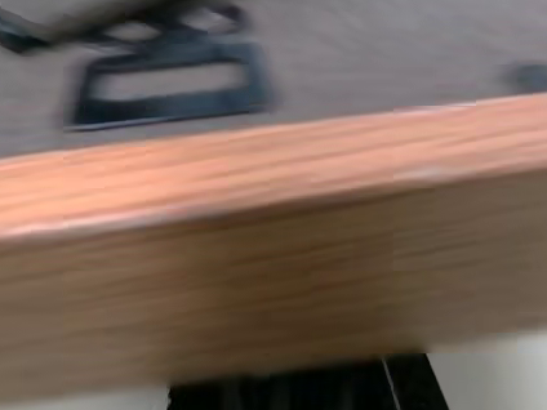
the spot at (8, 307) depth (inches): 2.5
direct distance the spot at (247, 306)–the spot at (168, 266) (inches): 0.5
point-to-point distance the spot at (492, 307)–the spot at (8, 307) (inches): 2.6
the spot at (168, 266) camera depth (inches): 2.4
